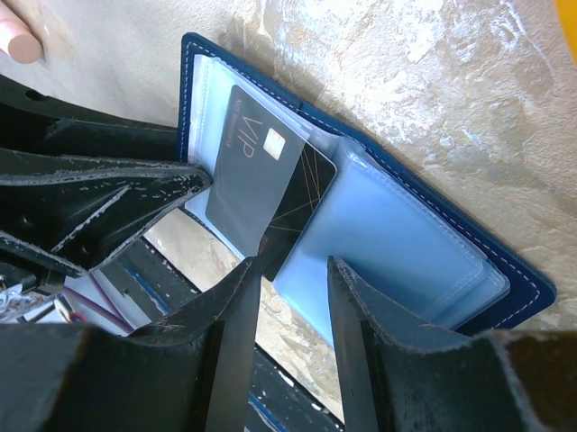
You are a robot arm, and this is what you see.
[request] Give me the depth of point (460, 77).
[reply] 9.8 centimeters.
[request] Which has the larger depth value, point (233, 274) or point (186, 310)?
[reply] Point (233, 274).
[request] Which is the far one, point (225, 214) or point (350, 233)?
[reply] Point (225, 214).
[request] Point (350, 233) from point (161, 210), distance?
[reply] 9.6 centimeters.
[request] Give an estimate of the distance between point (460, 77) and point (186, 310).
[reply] 9.7 centimeters.
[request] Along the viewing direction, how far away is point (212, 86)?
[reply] 14.3 centimeters.
